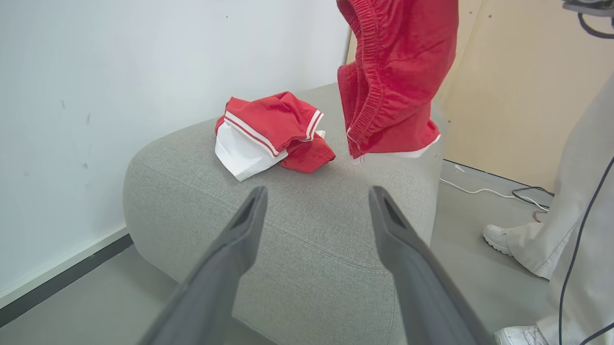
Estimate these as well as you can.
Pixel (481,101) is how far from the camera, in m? approx. 1.298 m
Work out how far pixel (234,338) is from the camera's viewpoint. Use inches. approx. 19.6 in
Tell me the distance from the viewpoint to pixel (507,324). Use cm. approx. 59.6 cm
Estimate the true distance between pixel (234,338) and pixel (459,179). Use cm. approx. 130.8 cm
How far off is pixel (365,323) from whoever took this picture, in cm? approx. 32.5 cm
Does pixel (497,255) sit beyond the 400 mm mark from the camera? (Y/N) Y
